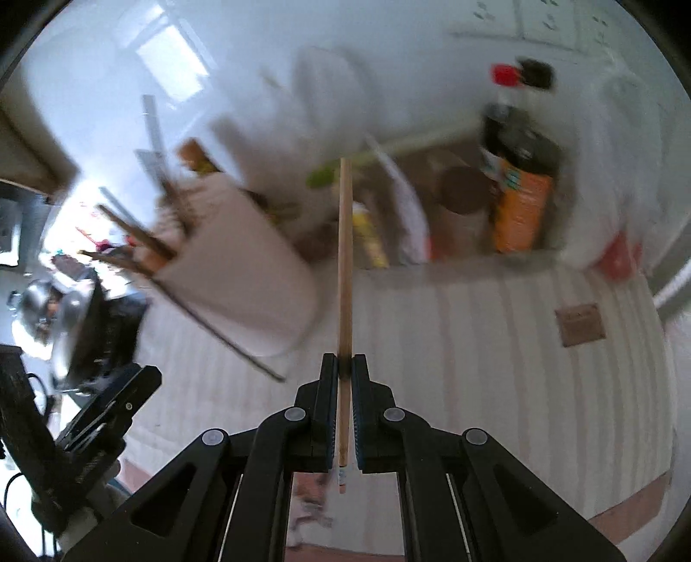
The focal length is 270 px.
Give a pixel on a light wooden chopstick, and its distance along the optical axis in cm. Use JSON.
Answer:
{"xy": [344, 260], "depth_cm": 12.1}

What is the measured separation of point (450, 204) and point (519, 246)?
0.311ft

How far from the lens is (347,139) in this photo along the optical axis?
26.8 cm

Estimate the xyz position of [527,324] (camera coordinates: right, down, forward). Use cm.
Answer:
(19.5, 3.4, 23.8)

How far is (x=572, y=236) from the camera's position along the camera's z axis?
0.648 ft

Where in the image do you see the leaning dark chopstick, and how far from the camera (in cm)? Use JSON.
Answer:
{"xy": [225, 337], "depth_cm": 25.9}

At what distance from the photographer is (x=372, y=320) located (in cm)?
30.0

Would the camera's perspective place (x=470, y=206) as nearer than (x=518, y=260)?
Yes

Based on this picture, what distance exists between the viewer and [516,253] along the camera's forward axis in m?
0.247

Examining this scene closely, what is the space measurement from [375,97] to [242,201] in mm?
181

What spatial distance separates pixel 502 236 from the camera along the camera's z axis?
0.774 ft

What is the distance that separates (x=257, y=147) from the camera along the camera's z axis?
29.0cm

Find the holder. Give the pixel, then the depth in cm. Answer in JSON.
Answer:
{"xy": [242, 268], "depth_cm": 22.8}

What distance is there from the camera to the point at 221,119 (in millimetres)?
251

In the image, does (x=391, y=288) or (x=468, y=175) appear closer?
(x=468, y=175)

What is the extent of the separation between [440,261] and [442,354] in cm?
9.8

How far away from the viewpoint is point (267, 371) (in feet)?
1.023

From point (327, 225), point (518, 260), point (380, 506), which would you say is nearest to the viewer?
point (380, 506)

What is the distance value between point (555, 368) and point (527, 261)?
0.129m

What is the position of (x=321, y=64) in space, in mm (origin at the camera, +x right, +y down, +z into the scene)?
(-25, -231, 196)
